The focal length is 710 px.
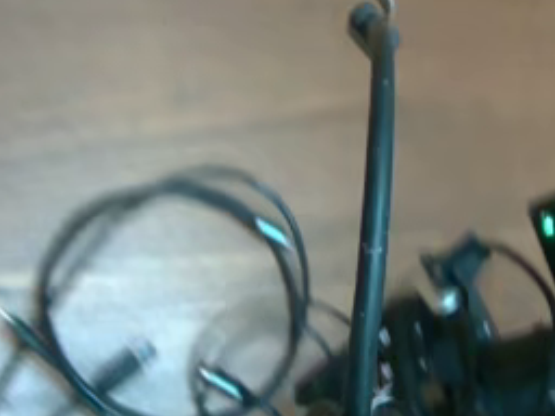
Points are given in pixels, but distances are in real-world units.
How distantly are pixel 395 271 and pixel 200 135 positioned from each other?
175 mm

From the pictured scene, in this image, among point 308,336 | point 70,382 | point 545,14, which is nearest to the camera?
point 70,382

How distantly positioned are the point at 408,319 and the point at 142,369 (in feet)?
0.556

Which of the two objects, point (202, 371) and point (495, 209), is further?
point (495, 209)

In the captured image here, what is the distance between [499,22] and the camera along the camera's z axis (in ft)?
2.165

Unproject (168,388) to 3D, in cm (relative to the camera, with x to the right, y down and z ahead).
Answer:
(-6.5, 11.1, 44.5)

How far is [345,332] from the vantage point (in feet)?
1.629

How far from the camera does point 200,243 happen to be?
48.5cm

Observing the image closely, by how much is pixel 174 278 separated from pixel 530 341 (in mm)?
227

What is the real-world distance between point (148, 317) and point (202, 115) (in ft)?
0.497

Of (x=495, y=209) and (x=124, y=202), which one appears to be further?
(x=495, y=209)

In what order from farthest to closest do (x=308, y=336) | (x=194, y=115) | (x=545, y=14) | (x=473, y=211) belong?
(x=545, y=14) > (x=473, y=211) > (x=194, y=115) > (x=308, y=336)

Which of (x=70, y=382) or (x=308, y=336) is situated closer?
(x=70, y=382)

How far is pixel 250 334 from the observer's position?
473 mm

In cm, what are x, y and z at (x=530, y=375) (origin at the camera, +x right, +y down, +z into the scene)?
(13.5, 9.0, 36.5)

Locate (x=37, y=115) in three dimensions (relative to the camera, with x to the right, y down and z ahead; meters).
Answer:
(-0.154, -0.060, 0.480)

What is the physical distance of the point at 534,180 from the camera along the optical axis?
0.603 meters

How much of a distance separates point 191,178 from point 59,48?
0.416 feet

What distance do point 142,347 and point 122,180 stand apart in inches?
4.38

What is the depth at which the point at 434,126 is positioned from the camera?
588mm

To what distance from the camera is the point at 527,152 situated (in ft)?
2.012

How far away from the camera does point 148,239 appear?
0.475 meters

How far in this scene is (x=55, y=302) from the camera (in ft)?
1.452
